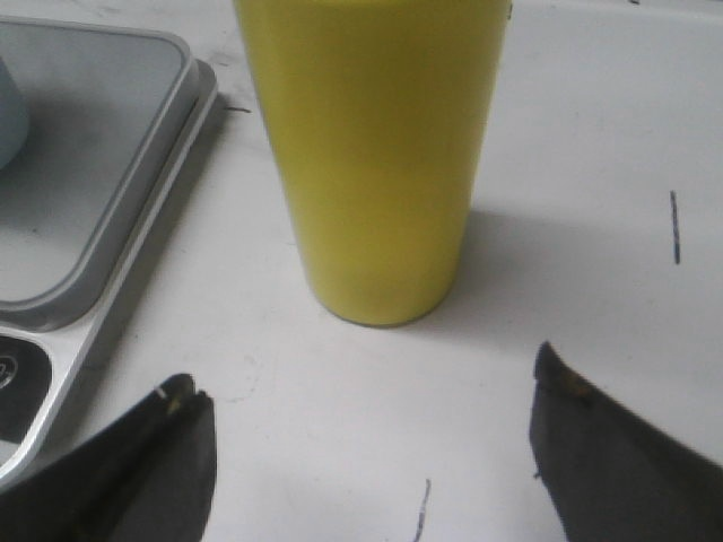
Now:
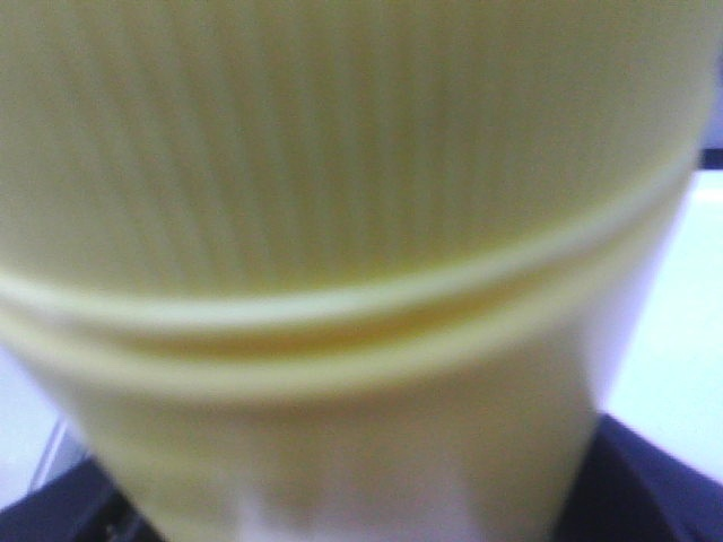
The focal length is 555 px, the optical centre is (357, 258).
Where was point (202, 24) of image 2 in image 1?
out of view
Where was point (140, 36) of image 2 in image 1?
out of view
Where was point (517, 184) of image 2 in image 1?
out of view
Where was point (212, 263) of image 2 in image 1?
out of view
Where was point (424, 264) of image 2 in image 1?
out of view
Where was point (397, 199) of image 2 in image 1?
out of view
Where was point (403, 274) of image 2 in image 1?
out of view
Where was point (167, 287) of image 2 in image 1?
out of view
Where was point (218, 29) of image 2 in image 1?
out of view
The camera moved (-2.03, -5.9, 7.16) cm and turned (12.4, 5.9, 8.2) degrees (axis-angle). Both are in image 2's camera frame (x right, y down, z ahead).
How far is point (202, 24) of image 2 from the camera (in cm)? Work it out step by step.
Same point in image 1: out of view, so can't triangulate
Depth by eye: about 10.5 cm
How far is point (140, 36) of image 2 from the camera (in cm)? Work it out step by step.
Same point in image 1: out of view, so can't triangulate
Depth by eye: about 10.4 cm
